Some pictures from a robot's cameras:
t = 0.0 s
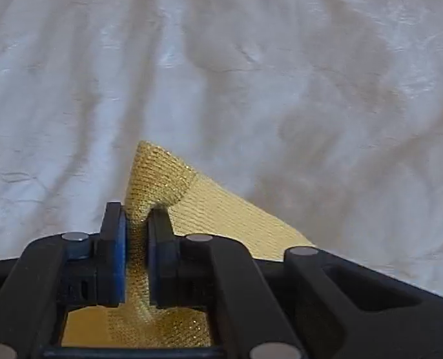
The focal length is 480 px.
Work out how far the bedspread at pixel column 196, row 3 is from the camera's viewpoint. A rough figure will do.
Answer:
570 mm
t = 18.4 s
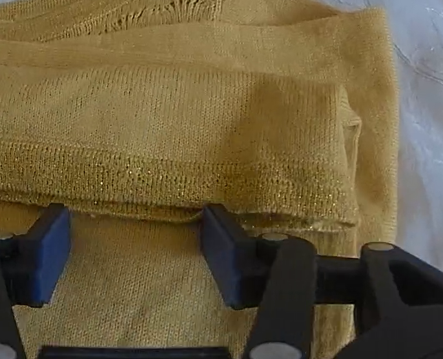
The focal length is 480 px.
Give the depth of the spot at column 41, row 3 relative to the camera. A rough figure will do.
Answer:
221 mm
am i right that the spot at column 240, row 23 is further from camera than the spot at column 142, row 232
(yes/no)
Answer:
yes
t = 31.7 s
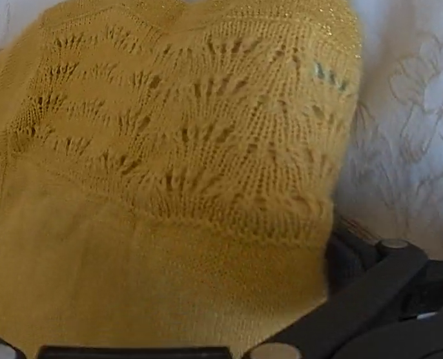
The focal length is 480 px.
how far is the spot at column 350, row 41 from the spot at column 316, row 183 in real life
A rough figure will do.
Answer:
41 mm
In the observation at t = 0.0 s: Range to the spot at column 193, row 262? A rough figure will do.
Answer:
106 mm
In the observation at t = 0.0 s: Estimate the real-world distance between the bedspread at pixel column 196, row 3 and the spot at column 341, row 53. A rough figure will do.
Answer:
213 mm
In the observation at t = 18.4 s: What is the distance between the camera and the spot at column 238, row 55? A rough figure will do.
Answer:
204 mm
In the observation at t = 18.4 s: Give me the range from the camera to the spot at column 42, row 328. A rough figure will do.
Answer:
151 mm
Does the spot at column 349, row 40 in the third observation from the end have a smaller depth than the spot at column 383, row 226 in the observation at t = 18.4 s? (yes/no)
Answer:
no
